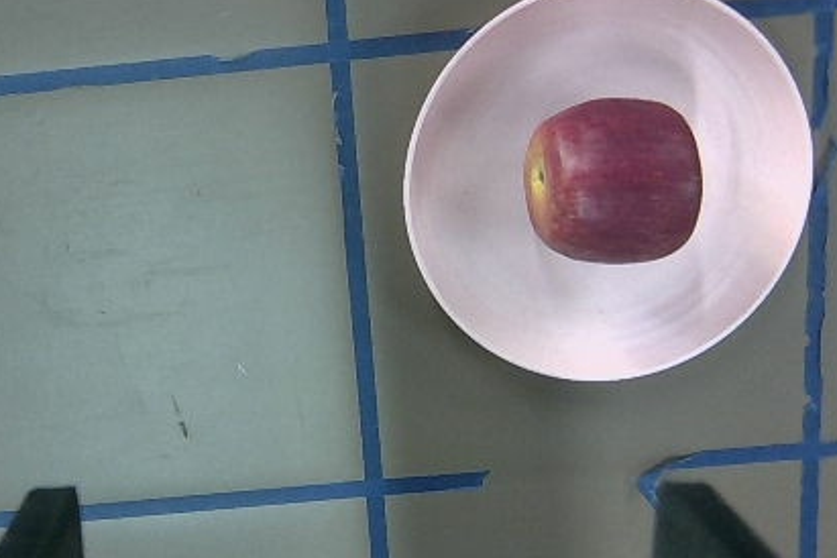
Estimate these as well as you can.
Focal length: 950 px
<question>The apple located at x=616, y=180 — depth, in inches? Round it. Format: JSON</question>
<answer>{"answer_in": 16}</answer>
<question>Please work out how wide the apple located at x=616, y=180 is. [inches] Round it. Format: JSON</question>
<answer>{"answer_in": 3}</answer>
